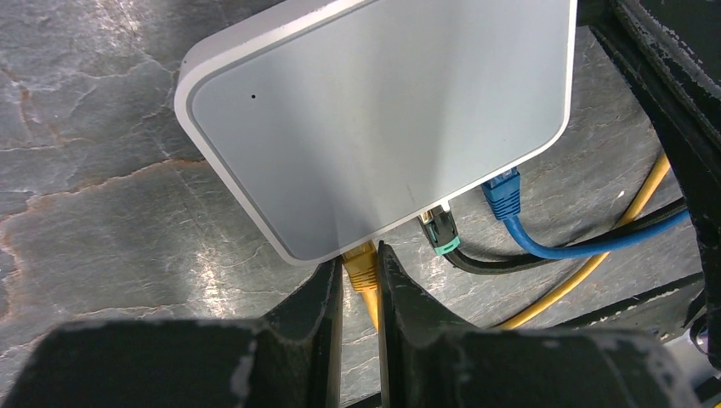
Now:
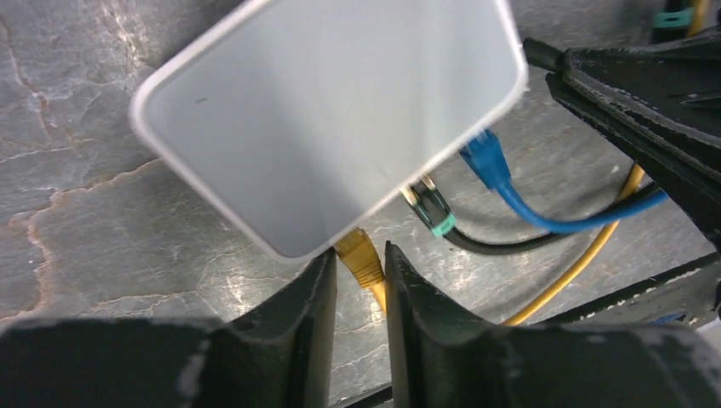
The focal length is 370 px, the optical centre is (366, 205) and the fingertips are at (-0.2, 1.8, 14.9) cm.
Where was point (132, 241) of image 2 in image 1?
[119, 251]
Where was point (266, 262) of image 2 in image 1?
[265, 275]
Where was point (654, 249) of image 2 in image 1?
[641, 270]
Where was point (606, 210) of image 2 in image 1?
[603, 235]
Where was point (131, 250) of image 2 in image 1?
[118, 260]
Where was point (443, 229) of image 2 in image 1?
[446, 249]
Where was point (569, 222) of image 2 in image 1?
[564, 247]
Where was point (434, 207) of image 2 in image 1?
[444, 229]
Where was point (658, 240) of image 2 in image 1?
[647, 262]
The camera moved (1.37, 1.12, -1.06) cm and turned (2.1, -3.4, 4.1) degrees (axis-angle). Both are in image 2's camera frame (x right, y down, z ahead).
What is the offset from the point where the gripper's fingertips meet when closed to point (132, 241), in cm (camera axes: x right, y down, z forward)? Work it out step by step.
Same point in image 1: (119, 251)
Lens distortion: small
With the camera's turn undone = (119, 251) rotated by (-2.1, 3.4, -4.1) degrees = (152, 279)
Shift in y = 279 − 241 = 38 px
Pixels from centre = 279 − 205 = 74 px
Depth = (focal length × move down − pixels from centre × move ahead) / shift = (370 × 1.12 − 74 × (-1.06)) / 38 = (414.4 − (-78.44)) / 38 = 492.84 / 38 = 13.0 cm
Right of the camera = (x − centre x) × depth / focal length = (132 − 366) × 13.0 / 370 = -8.2 cm
Down from the camera = (y − centre y) × depth / focal length = (241 − 205) × 13.0 / 370 = 1.3 cm
From the fingertips = (right, down, depth) − fingertips = (-8.2, 1.3, 13.0) − (-0.2, 1.8, 14.9) = (-8.0, -0.5, -1.9) cm
Between the fingers? no
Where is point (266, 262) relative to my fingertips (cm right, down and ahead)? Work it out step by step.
Same point in image 1: (265, 275)
Lens distortion: small
With the camera's turn undone = (265, 275) rotated by (-2.1, 3.4, -4.1) degrees = (293, 294)
Shift in y = 294 − 262 = 32 px
Pixels from centre = 294 − 205 = 89 px
Depth = (focal length × move down − pixels from centre × move ahead) / shift = (370 × 1.12 − 89 × (-1.06)) / 32 = (414.4 − (-94.34)) / 32 = 508.74 / 32 = 15.9 cm
Right of the camera = (x − centre x) × depth / focal length = (266 − 366) × 15.9 / 370 = -4.3 cm
Down from the camera = (y − centre y) × depth / focal length = (262 − 205) × 15.9 / 370 = 2.4 cm
From the fingertips = (right, down, depth) − fingertips = (-4.3, 2.4, 15.9) − (-0.2, 1.8, 14.9) = (-4.1, 0.6, 1.0) cm
Between the fingers? maybe
